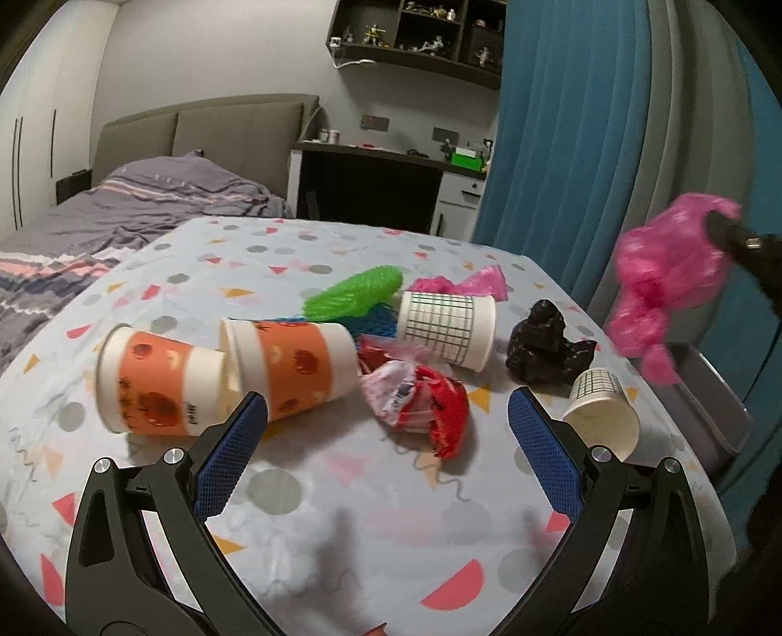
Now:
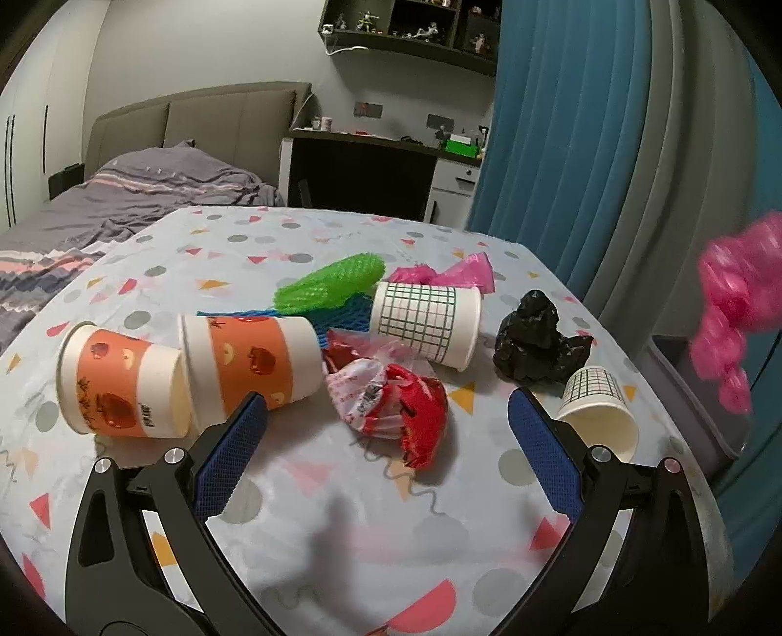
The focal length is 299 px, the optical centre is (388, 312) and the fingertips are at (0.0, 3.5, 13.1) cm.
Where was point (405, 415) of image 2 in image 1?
[435, 410]
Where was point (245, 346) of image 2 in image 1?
[290, 348]
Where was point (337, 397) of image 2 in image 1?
[373, 395]
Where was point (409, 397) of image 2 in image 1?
[438, 394]
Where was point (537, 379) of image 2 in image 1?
[546, 381]
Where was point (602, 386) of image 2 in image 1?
[605, 386]
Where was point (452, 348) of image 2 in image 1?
[471, 350]
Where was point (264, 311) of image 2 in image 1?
[293, 319]
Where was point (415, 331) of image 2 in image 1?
[438, 334]
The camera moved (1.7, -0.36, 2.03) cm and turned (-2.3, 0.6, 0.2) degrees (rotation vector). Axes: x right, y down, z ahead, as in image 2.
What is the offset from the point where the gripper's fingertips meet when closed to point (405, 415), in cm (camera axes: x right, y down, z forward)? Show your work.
In image 1: (435, 410)
Lens distortion: too large to triangulate
Depth by eye ≈ 15.0 cm
Right of the camera ≈ 0.9 cm
Down from the camera ≈ 5.4 cm
From the fingertips = (right, down, depth) - fingertips = (0.9, 5.4, 15.0) - (0.0, 3.5, 13.1) = (0.9, 1.9, 1.9) cm
Is that point where the fingertips would close? no
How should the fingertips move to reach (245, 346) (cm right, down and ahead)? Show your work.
In image 1: (290, 348)
Lens distortion: too large to triangulate
Depth by eye ≈ 14.0 cm
Right of the camera ≈ -7.4 cm
Down from the camera ≈ 1.7 cm
From the fingertips = (right, down, depth) - fingertips = (-7.4, 1.7, 14.0) - (0.0, 3.5, 13.1) = (-7.4, -1.8, 0.9) cm
Is that point where the fingertips would close? no
